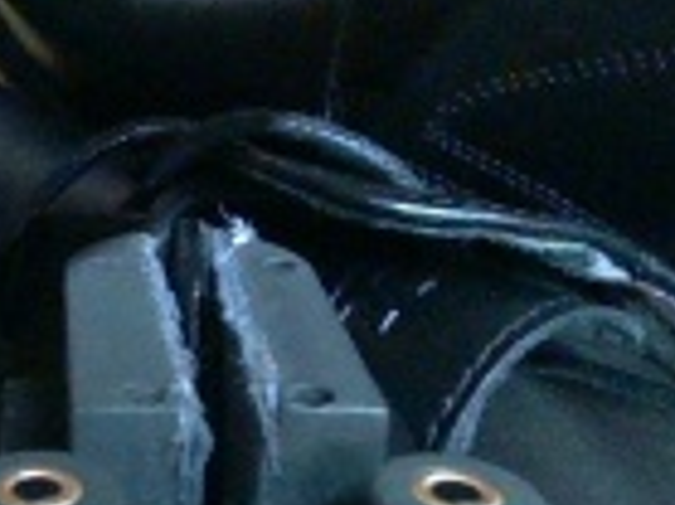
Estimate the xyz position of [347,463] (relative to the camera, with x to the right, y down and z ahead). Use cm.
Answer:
(0.0, 1.5, 7.8)

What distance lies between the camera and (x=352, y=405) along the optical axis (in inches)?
3.06

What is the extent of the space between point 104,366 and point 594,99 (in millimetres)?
104

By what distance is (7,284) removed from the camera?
13.4 centimetres

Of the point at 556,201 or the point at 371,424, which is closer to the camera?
the point at 371,424

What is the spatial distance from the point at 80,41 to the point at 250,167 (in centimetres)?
12.6

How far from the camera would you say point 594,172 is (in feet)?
0.543

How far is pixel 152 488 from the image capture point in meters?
0.076

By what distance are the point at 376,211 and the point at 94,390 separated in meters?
0.048

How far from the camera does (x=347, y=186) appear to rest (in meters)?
0.119

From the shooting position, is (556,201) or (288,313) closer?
(288,313)

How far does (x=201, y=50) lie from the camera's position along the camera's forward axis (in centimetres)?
21.7

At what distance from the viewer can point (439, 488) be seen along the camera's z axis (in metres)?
0.074

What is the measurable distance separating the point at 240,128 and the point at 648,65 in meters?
0.065

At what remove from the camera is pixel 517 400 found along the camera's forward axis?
120 millimetres

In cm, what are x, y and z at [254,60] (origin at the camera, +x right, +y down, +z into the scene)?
(-1.7, -3.8, 21.0)

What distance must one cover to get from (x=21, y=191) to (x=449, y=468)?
0.343 ft

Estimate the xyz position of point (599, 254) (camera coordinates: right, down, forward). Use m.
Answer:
(0.025, 0.000, 0.116)

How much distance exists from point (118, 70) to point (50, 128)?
50mm

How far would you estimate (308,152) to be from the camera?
12.3 centimetres
